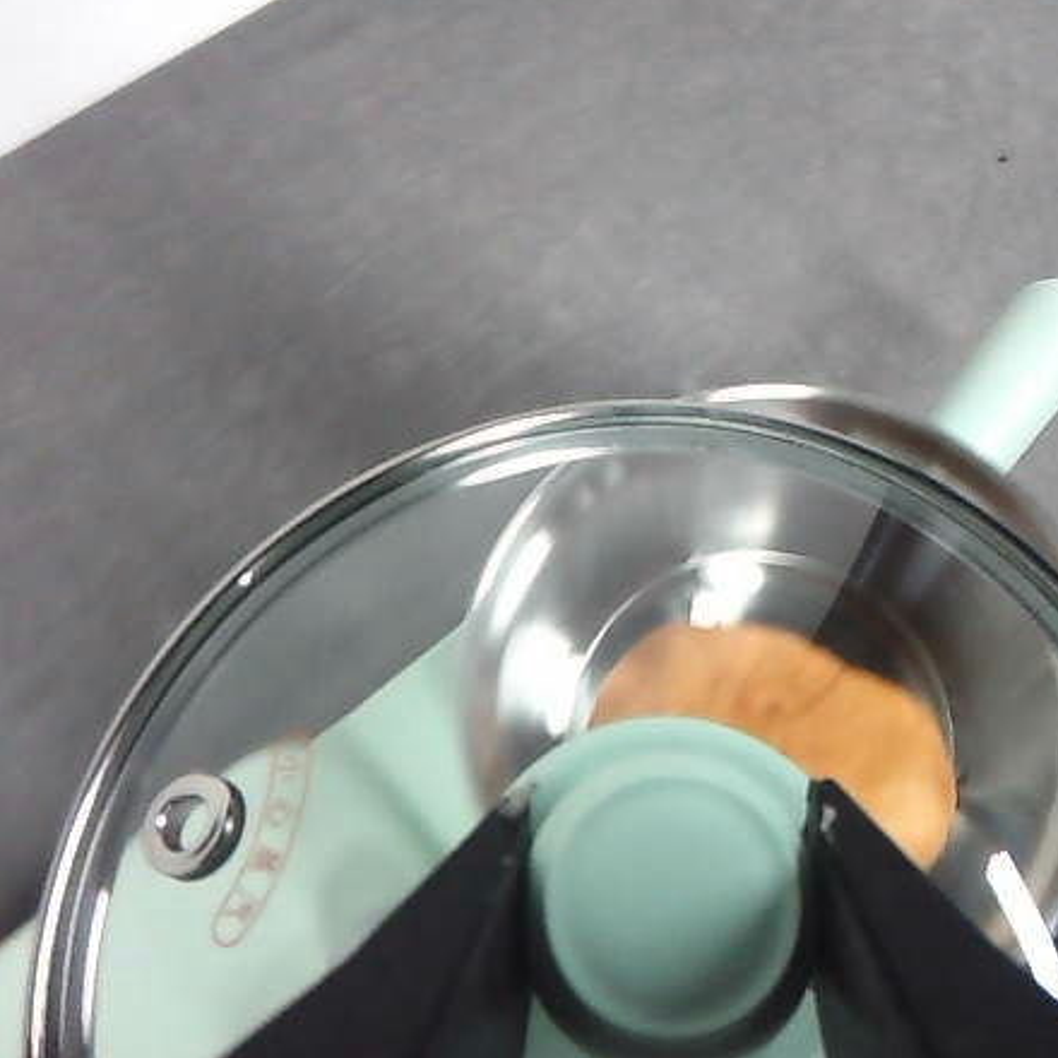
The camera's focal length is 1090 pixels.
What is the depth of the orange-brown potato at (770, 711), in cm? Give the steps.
Real size ≈ 5.6 cm
Endpoints: (629, 650), (956, 791)
Size in pixels = √((956 − 629)² + (791 − 650)²) = 356 px
Depth = focal length × real size ÷ size in pixels = 1090 × 5.6 ÷ 356 = 17.1 cm
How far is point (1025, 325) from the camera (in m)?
0.33
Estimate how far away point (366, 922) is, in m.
0.16
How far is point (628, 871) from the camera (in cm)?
10.6
